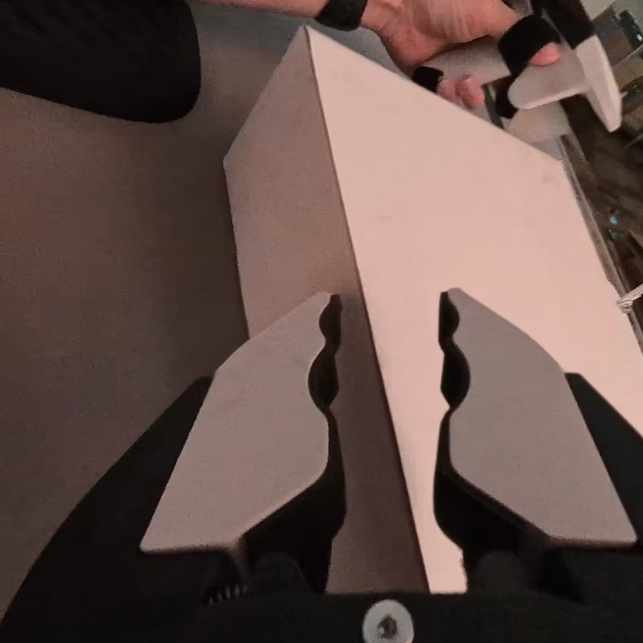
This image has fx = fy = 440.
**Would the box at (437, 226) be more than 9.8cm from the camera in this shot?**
yes

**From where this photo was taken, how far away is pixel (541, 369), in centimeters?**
Estimated at 8.8cm.

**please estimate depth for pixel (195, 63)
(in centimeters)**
Approximately 28.5cm.

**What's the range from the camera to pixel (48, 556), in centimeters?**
The depth is 6.9cm.

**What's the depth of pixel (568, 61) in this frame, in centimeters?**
25.5cm.

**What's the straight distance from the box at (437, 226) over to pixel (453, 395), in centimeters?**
Looks like 11.7cm.

